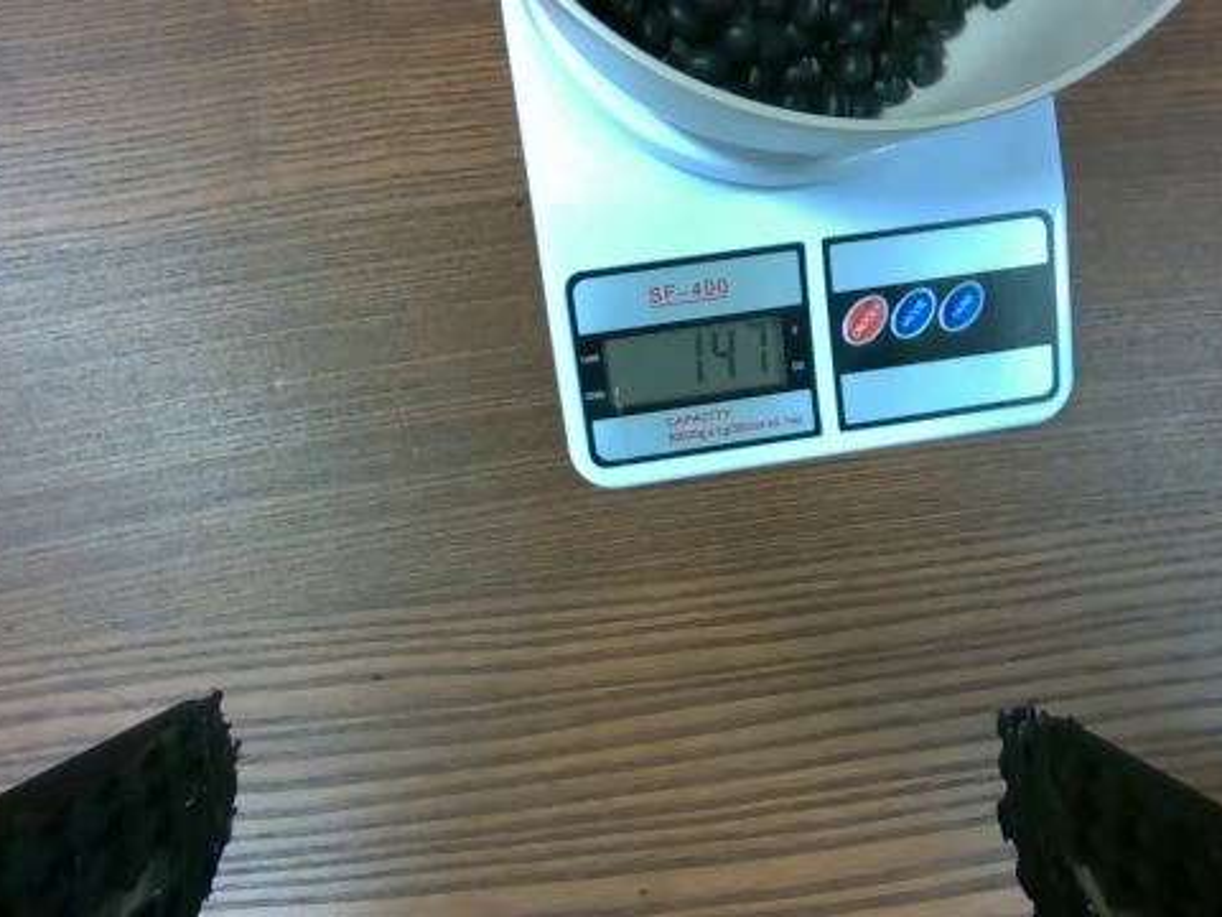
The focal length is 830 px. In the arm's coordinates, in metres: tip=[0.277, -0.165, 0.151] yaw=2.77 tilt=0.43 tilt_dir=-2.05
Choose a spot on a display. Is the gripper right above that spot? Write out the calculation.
Display: pixel (693, 365)
Going straight down, the gripper lands at: (608, 553)
Error right in the image ~ 0.024 m
Error up in the image ~ 0.057 m
Image right, in the arm's axes = (cos(yaw), sin(yaw)) = (cos(2.77), sin(2.77)) = (-0.932, 0.363)
Image up, in the arm's axes = (-sin(yaw), cos(yaw)) = (-0.363, -0.932)
Move = error right * image right + error up * image up = 0.024 * (-0.932, 0.363) + 0.057 * (-0.363, -0.932) = (-0.043, -0.044) m
Target = tip + move = (0.277, -0.165) + (-0.043, -0.044) = (0.234, -0.209) m
Length of the move = sqrt((-0.043)**2 + (-0.044)**2) = 0.062 m
Lined up (within 0.02 m)? 0.062 >= 0.02, so no
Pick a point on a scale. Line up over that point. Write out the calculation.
Scale: pixel (955, 383)
Going straight down, the gripper lands at: (608, 553)
Error right in the image ~ 0.102 m
Error up in the image ~ 0.053 m
Image right, in the arm's axes = (cos(yaw), sin(yaw)) = (cos(2.77), sin(2.77)) = (-0.932, 0.363)
Image up, in the arm's axes = (-sin(yaw), cos(yaw)) = (-0.363, -0.932)
Move = error right * image right + error up * image up = 0.102 * (-0.932, 0.363) + 0.053 * (-0.363, -0.932) = (-0.114, -0.012) m
Target = tip + move = (0.277, -0.165) + (-0.114, -0.012) = (0.163, -0.177) m
Length of the move = sqrt((-0.114)**2 + (-0.012)**2) = 0.115 m
Lined up before moving (within 0.02 m)? 0.115 >= 0.02, so no
